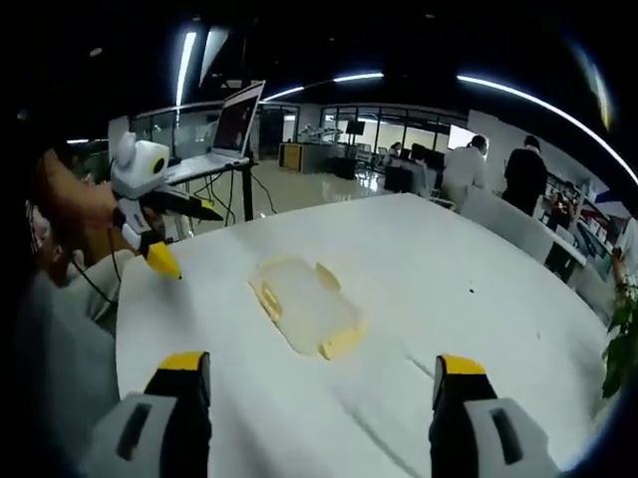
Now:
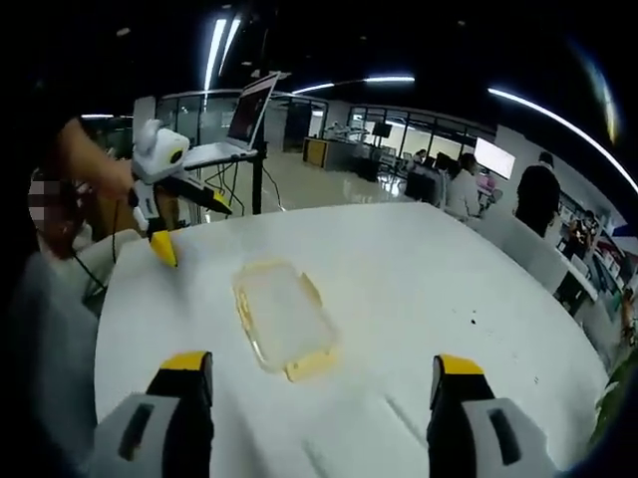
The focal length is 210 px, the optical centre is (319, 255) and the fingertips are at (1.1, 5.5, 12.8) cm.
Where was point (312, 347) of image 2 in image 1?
[341, 326]
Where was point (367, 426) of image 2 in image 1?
[403, 386]
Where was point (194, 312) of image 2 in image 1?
[214, 314]
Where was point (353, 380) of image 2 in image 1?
[382, 349]
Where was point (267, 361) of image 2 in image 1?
[301, 345]
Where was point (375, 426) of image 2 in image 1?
[409, 385]
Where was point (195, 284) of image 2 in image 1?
[208, 289]
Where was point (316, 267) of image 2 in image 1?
[327, 257]
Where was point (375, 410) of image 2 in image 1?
[405, 370]
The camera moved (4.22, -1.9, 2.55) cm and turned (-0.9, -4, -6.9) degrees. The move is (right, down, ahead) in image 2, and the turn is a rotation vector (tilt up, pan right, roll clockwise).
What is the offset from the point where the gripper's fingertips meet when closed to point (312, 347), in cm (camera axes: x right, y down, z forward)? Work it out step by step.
Same point in image 1: (341, 326)
Lens distortion: small
Without the rotation = (341, 326) rotated by (0.9, 4, 6.9) degrees = (347, 326)
Disparity in x = 347 - 312 = 35 px
Pixels from centre = 347 - 319 = 28 px
Depth = (focal length * move right - pixels from centre * move ahead) / disparity = (210 * 4.22 - 28 * 2.55) / 35 = (886.2 - 71.4) / 35 = 814.8 / 35 = 23.3 cm
Right of the camera ~ -0.8 cm
Down from the camera ~ 10.9 cm
Offset = (right, down, depth) - fingertips = (-0.8, 10.9, 23.3) - (1.1, 5.5, 12.8) = (-1.9, 5.4, 10.5) cm
Would closing now pinch that exact spot? no
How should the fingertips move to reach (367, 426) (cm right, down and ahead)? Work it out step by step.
Same point in image 1: (403, 386)
Lens distortion: too large to triangulate
Depth by eye ~ 16.2 cm
Right of the camera ~ 5.0 cm
Down from the camera ~ 17.9 cm
Offset = (right, down, depth) - fingertips = (5.0, 17.9, 16.2) - (1.1, 5.5, 12.8) = (3.9, 12.4, 3.4) cm
Would closing now pinch that exact spot? no
